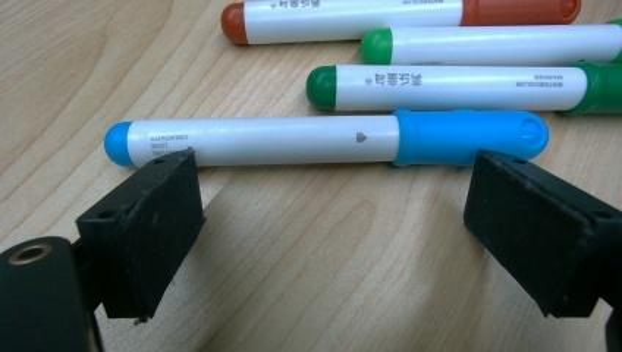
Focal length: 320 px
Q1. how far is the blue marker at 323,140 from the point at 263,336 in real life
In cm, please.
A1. 5.7

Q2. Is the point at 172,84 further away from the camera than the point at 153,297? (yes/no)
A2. Yes

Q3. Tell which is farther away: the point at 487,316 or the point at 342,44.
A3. point at 342,44

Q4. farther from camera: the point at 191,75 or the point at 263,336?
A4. point at 191,75

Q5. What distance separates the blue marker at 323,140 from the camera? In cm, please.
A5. 9.4

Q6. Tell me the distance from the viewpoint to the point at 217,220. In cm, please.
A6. 9.9

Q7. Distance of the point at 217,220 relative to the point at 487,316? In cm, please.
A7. 8.3

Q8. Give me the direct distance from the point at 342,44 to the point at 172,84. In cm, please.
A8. 6.8

